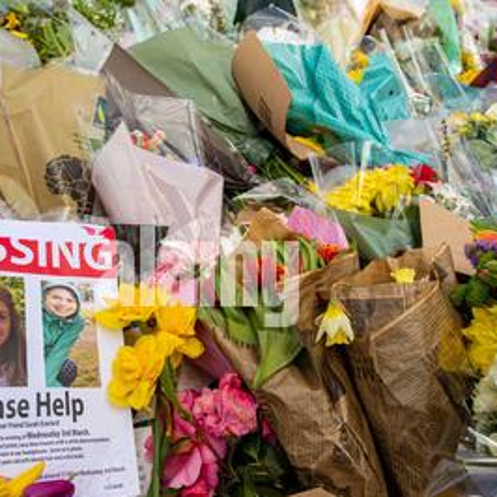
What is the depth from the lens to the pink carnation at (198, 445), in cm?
93.8
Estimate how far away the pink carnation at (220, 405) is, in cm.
93.3
